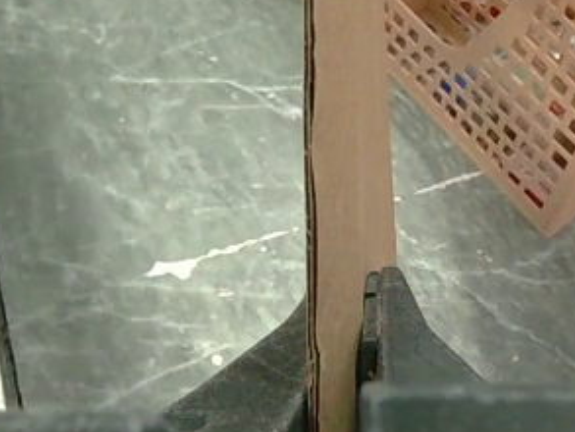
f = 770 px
Between the spot at pixel <85, 0> and the spot at pixel <2, 346>, what's closest to the camera?
The spot at pixel <2, 346> is closer to the camera.

Estimate the distance from the camera to the spot at pixel <244, 295>. In centimeters, please. A rough figure will do.
Around 61 cm.

Report the depth value at the spot at pixel <195, 195>. In centimeters, please. A rough figure will do.
Close to 65 cm.

Any idea how far the spot at pixel <8, 399> is from the spot at pixel <85, 0> (centimeters)? A rough figure will do.
Just about 38 cm.

What's the 3D distance the spot at pixel <442, 108> to the spot at pixel <138, 79> (centimeters)? A rough figure will do.
Just about 27 cm.

From this vantage point, how far off is the spot at pixel <138, 79> (centimeters)? A rough figure will do.
Close to 71 cm.

